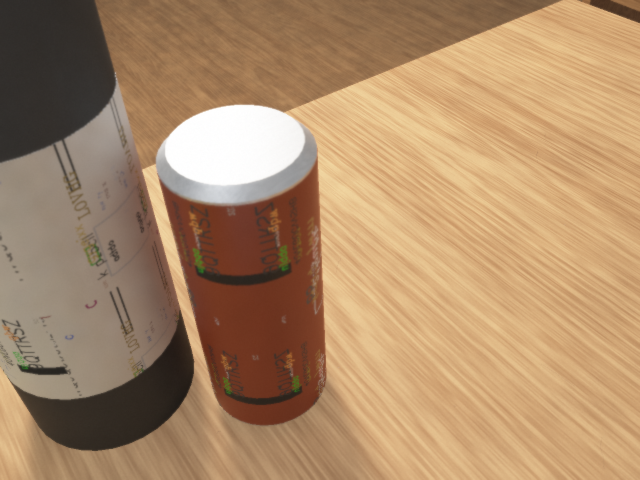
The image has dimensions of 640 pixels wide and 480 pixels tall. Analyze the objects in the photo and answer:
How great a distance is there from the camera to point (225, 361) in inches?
9.70

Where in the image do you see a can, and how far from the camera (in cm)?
(251, 256), 20.3 cm

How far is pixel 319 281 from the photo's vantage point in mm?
239

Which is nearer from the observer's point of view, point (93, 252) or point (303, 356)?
point (93, 252)

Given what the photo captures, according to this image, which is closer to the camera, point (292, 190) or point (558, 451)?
point (292, 190)

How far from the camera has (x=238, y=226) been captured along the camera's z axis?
0.637ft

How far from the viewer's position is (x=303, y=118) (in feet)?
1.515

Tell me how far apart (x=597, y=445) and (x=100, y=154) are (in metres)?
0.229

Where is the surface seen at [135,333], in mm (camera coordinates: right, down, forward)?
(-70, 36, 240)

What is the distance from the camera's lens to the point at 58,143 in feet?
0.586

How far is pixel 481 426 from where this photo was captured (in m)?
0.275

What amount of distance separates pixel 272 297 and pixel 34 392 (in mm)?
106

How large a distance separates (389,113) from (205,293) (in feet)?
0.925

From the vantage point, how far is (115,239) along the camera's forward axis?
212mm

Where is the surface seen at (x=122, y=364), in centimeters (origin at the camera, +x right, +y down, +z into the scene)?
(-7.6, 4.8, 24.3)

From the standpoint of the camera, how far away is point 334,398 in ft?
0.943

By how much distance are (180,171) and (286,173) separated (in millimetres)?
33

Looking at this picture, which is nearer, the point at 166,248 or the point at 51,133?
the point at 51,133
